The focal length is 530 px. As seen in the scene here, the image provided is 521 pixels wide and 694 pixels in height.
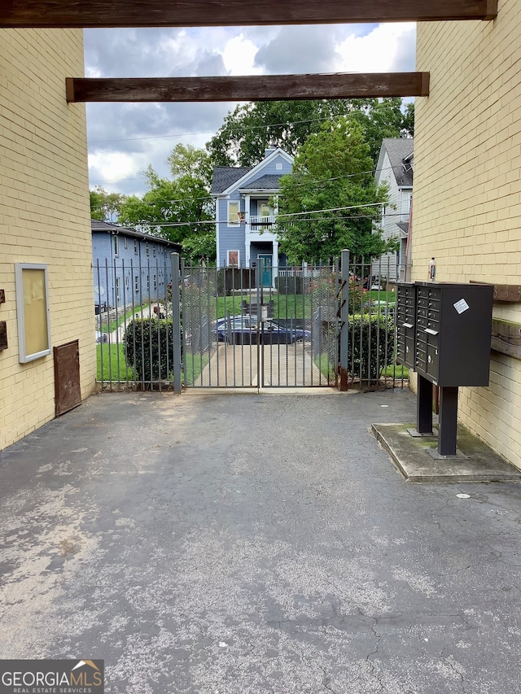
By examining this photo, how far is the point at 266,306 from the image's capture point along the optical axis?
10094 mm

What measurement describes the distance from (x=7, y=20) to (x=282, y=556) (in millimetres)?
5552

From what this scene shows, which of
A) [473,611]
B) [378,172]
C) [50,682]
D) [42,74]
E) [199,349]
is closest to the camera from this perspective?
[50,682]

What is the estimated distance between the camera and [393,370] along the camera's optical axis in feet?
29.1

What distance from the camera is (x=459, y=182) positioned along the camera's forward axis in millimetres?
6098

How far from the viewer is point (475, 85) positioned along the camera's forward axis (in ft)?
18.3

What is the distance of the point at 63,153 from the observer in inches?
292

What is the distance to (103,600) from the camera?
299cm

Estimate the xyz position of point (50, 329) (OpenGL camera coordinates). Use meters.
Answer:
(-2.74, 0.23, -6.86)

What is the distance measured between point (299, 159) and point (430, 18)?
52.4 ft

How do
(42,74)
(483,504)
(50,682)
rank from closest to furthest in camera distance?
(50,682)
(483,504)
(42,74)

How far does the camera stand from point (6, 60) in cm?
577

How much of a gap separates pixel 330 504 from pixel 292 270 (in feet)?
16.8

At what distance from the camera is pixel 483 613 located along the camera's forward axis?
9.26 ft

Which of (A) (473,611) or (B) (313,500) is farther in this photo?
(B) (313,500)

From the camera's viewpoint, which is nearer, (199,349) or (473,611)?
(473,611)

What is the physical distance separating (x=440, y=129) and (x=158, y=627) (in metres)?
6.55

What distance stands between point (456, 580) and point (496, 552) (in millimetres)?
515

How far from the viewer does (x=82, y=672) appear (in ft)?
7.98

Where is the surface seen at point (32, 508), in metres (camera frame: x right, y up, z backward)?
(-1.84, -1.30, -4.25)

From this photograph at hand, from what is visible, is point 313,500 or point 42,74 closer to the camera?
point 313,500

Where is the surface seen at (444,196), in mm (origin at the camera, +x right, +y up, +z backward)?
(2338, 1918, -6711)

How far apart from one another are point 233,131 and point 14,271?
148 ft
